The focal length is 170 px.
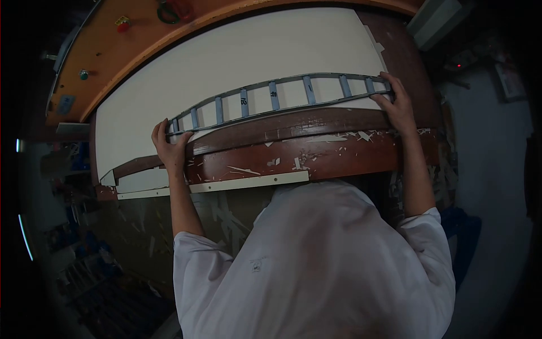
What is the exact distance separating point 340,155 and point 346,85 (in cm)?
16.4

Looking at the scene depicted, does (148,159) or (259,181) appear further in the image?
(148,159)

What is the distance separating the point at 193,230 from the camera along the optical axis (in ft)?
1.20

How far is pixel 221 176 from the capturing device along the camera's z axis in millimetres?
448

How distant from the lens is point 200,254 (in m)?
0.32

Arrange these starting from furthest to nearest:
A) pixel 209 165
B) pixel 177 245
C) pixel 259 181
1. pixel 209 165
2. pixel 259 181
3. pixel 177 245

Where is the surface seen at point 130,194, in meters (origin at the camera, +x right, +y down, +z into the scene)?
(-0.579, 0.070, 0.518)

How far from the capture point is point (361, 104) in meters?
0.32

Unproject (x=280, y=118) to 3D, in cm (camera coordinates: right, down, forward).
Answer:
(1.4, -13.3, 37.4)

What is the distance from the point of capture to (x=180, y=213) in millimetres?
369

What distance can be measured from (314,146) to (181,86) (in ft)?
3.05

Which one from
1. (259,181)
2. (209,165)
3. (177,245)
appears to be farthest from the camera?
(209,165)

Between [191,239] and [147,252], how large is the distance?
8.726 feet

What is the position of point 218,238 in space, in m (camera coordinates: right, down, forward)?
(-0.556, 0.606, 1.588)

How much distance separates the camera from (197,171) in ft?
1.50

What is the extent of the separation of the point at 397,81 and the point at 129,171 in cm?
87.8

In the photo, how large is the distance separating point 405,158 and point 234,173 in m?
0.42

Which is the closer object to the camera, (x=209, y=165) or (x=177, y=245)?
(x=177, y=245)

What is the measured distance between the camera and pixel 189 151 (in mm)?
435

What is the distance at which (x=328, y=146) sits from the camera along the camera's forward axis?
0.39 meters

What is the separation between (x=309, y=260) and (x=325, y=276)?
3.2 centimetres

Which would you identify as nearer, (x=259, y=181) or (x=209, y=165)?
(x=259, y=181)

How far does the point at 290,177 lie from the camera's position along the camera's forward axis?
39.9 cm
